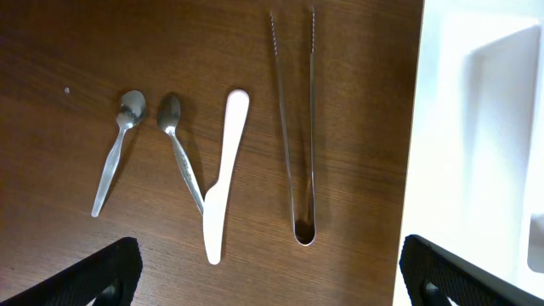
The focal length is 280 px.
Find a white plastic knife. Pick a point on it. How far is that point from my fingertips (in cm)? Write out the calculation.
Where the fingertips would meet: pixel (270, 251), depth: about 9.5 cm
White plastic knife: pixel (216, 198), depth: about 27.7 cm
Forward = object depth - fingertip depth = 27.7 - 9.5 = 18.2 cm
Right of the fingertips: about -5.6 cm
Down from the fingertips: about 1.1 cm
Straight-line distance = sqrt(forward^2 + right^2 + down^2) = sqrt(18.2^2 + (-5.6)^2 + 1.1^2) = 19.1 cm
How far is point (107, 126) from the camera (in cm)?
29.0
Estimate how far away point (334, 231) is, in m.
0.27
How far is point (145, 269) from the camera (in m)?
0.28
